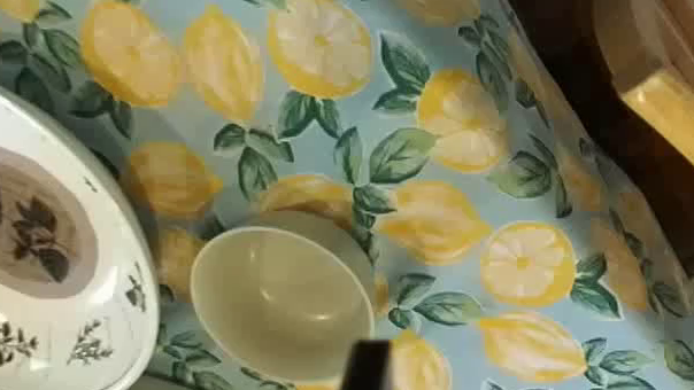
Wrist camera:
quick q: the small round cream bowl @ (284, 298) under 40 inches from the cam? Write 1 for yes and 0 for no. 1
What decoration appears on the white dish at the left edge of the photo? The white dish is decorated with dark leafy plant motifs, one of which lies on a brownish central area.
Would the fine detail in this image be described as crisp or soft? Soft
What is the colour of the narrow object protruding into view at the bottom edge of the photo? Black or very dark
